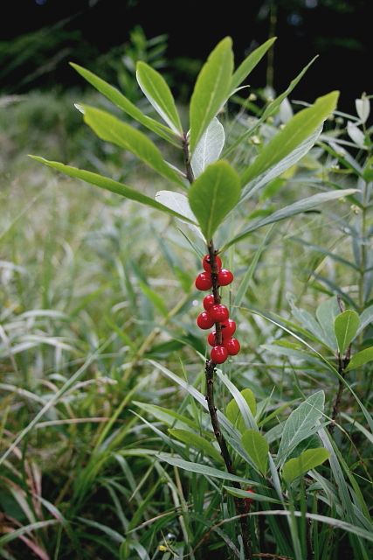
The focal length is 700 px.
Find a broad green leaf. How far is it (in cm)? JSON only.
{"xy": [107, 185], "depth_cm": 32.7}
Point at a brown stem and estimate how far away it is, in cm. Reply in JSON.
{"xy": [210, 379], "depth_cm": 34.4}
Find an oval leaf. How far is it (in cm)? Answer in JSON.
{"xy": [210, 89], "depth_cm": 30.1}
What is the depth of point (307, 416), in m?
0.35
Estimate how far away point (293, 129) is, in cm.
29.9
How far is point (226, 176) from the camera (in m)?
0.29
